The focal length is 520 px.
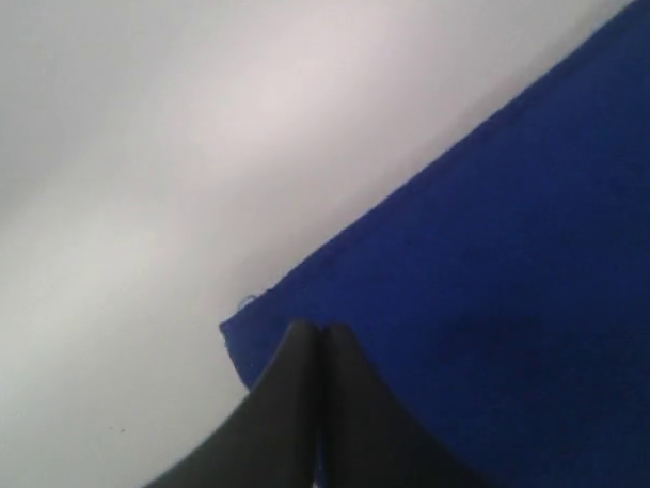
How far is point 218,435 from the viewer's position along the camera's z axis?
0.07 metres

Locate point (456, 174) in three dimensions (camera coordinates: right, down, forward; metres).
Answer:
(0.040, -0.021, 0.159)

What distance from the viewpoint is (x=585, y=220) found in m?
0.15

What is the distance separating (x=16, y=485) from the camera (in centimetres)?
18.9

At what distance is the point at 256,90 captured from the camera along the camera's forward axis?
6.86 inches

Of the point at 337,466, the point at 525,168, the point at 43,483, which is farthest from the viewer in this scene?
the point at 43,483

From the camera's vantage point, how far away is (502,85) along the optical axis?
15.6 centimetres

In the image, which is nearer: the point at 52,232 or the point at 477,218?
the point at 477,218

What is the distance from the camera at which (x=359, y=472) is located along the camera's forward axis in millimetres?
65

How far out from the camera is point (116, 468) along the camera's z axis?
0.593 feet

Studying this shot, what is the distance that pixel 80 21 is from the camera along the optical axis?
192mm

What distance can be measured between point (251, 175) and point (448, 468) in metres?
0.12

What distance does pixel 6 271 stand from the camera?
195 millimetres

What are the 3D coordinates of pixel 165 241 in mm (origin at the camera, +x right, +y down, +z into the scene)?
(-55, -1, 180)

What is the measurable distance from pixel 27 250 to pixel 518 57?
0.18 meters

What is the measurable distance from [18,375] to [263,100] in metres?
0.13

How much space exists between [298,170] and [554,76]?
0.08 meters

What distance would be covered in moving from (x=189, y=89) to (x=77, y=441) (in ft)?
0.42

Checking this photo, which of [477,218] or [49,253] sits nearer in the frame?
[477,218]

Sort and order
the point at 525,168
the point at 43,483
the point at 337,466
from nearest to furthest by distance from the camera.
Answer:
the point at 337,466, the point at 525,168, the point at 43,483

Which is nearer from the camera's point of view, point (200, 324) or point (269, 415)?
point (269, 415)

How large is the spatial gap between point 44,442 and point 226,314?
0.08 metres

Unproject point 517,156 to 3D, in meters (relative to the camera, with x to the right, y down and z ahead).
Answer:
(0.056, -0.026, 0.155)
